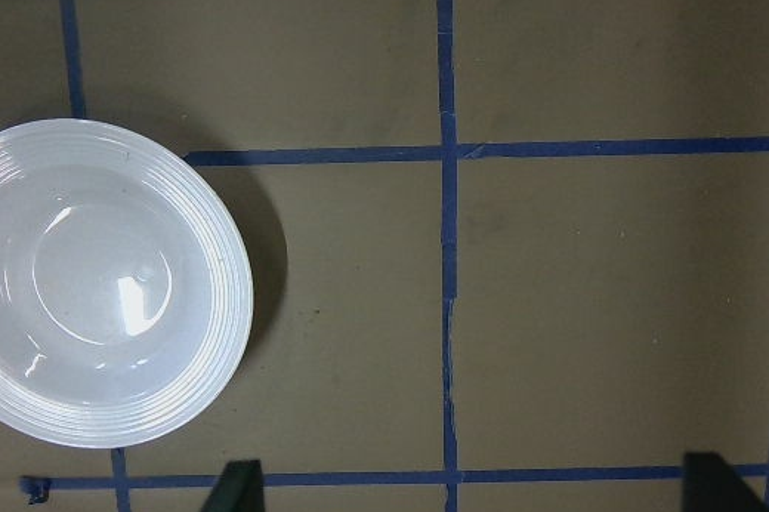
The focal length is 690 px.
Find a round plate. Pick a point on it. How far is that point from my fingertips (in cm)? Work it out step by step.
Where the fingertips would meet: pixel (467, 471), depth ≈ 16.0 cm
Round plate: pixel (87, 301), depth ≈ 47.9 cm
Ahead = object depth - fingertip depth = 47.9 - 16.0 = 31.9 cm
Right of the fingertips ≈ -24.1 cm
Down from the fingertips ≈ -0.4 cm
Distance = sqrt(ahead^2 + right^2 + down^2) = sqrt(31.9^2 + (-24.1)^2 + (-0.4)^2) = 40.0 cm
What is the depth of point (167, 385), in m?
0.474
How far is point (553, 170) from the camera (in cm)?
46.5
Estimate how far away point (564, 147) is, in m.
0.461
